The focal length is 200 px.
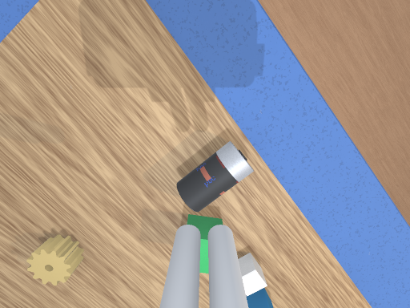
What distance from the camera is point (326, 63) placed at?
101.4cm

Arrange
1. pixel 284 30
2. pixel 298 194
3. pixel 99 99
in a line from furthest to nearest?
pixel 284 30
pixel 298 194
pixel 99 99

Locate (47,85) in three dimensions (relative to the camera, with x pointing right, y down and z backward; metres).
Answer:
(-0.136, -0.059, -0.169)

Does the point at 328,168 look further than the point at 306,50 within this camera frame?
No

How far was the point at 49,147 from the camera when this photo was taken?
183mm

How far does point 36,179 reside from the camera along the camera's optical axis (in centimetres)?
19.0

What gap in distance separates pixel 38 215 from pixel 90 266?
78mm

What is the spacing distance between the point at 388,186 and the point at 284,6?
3.932 feet

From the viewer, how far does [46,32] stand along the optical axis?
0.158 metres

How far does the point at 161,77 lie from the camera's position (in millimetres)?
168

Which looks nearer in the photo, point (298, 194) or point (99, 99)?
point (99, 99)

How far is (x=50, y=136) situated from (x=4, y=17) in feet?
0.323

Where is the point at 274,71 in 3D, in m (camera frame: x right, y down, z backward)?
(0.060, -0.071, -0.168)

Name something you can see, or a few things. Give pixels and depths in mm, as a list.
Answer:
- cube (251,274): 192 mm
- gear (55,260): 188 mm
- battery (213,177): 157 mm

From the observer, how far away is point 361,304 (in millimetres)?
234

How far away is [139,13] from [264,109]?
13.0cm

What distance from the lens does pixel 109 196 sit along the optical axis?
19.6 centimetres

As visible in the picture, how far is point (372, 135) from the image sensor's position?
1113 mm
